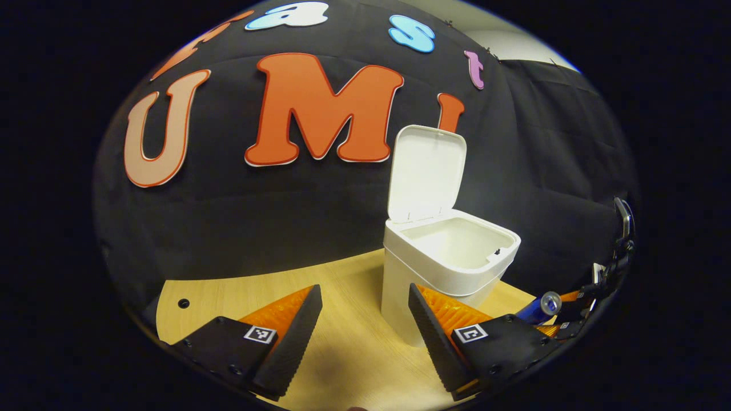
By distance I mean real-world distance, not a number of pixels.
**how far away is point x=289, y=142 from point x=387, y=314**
I get 48.0 centimeters.

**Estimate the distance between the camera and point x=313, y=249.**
49.8 centimeters from the camera.

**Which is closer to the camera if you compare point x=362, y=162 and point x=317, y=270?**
The nearer one is point x=362, y=162.

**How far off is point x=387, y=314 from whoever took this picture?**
Its depth is about 35.6 centimeters.

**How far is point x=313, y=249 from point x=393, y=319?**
30.5 centimeters

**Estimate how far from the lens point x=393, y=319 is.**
The camera is 33.4 centimeters from point x=393, y=319.

